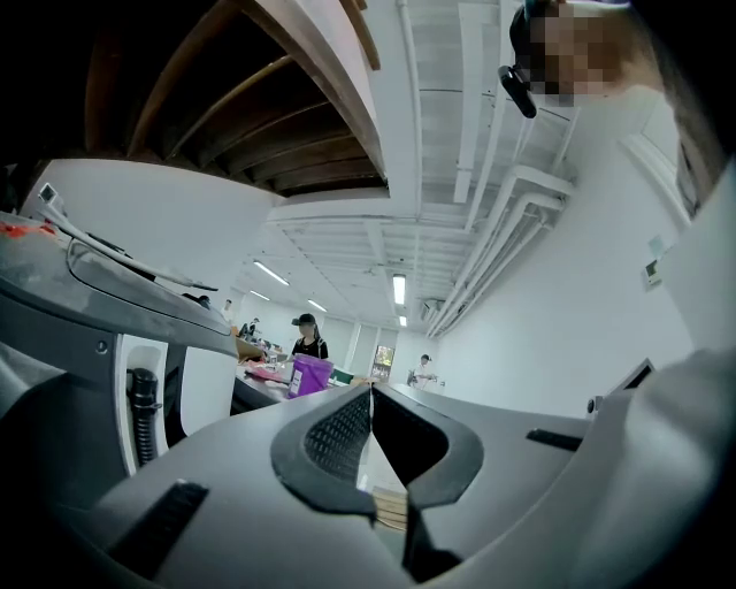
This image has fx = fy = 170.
farther one between point x=446, y=259 and point x=487, y=343 - point x=446, y=259
point x=414, y=352 depth - 5.0 meters
range to point x=267, y=169 - 1.2 meters
point x=343, y=342 depth (from camera) - 5.5 meters
measured depth of point x=477, y=372 - 2.1 meters
depth at point x=378, y=232 - 2.1 meters
